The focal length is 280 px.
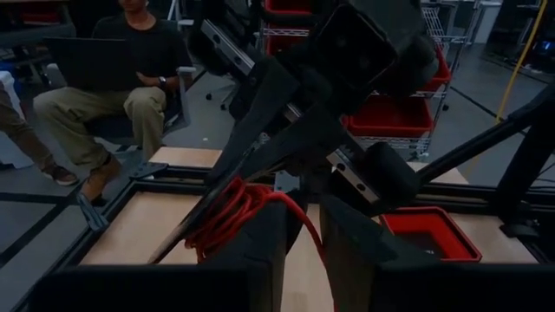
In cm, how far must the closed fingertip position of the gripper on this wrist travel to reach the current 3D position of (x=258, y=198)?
3.1

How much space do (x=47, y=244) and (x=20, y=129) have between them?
0.721 m

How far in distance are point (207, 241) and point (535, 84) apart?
5108mm

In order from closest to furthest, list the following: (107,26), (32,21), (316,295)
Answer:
(316,295) → (107,26) → (32,21)

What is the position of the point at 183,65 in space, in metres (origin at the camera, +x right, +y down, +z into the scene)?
(-0.575, -0.559, 1.679)

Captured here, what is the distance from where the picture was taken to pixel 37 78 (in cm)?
320.5

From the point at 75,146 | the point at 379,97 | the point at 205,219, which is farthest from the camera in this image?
the point at 379,97

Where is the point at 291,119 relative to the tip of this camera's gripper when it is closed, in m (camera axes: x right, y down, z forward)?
(-0.002, -0.044, 0.070)

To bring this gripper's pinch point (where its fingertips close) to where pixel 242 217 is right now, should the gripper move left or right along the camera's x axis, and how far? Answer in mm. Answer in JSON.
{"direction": "left", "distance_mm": 26}

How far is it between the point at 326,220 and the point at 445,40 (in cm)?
205.0

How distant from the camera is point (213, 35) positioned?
0.189 meters

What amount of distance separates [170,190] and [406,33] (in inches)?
20.49

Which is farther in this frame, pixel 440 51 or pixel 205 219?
pixel 440 51

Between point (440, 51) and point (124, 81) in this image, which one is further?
point (440, 51)

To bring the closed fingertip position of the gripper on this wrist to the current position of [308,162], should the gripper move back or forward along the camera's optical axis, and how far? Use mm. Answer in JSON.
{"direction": "forward", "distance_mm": 77}

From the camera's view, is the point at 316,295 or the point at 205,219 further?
the point at 316,295

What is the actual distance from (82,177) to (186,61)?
1.057m

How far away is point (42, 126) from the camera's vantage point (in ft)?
7.847

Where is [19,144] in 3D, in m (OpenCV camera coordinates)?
(-1.526, -0.083, 1.631)

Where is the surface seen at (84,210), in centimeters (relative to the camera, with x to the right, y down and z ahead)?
(-32.9, 8.7, 47.0)

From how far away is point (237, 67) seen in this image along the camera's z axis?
0.196 metres

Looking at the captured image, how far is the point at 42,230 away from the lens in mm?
1462

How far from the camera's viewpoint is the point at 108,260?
1.400 ft

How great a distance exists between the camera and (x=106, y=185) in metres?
1.713

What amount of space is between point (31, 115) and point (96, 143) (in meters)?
1.607

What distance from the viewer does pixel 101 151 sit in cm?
155.5

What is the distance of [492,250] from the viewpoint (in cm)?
46.7
